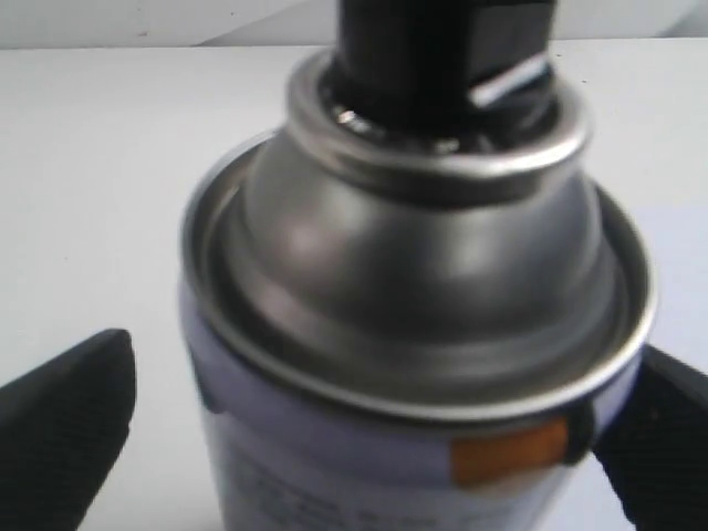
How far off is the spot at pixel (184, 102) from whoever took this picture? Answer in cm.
36.5
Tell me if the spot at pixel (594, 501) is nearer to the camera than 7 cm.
no
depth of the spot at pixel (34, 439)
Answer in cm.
7.3
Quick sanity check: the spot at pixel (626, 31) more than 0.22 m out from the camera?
yes
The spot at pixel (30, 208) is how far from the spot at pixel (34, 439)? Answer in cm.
23.4
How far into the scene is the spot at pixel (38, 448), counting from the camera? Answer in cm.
7.4
